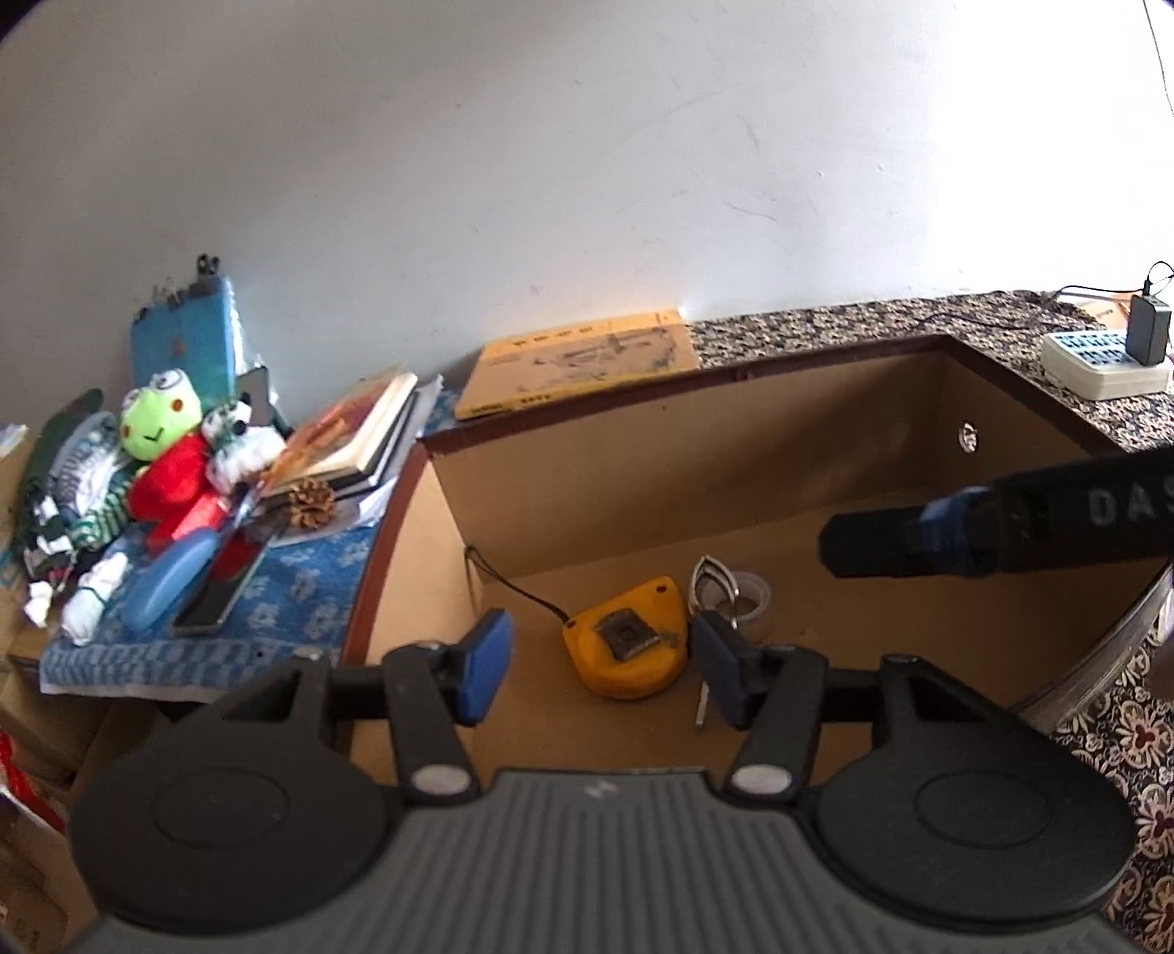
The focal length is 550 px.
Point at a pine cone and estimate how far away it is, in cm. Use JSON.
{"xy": [312, 498], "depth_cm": 47.9}
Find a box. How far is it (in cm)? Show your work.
Position in the image: (593, 356)
Edge pixels: (468, 382), (689, 334)
Span in pixels = sqrt((689 - 468)^2 + (382 - 334)^2) = 226 px
Real span ≈ 26.4 cm
Depth = focal length * real span / span in pixels = 550 * 26.4 / 226 = 64.2 cm
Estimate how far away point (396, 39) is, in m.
0.471
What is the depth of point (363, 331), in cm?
70.0
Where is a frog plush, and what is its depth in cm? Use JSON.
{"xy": [161, 412], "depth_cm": 55.3}
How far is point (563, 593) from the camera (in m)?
0.332
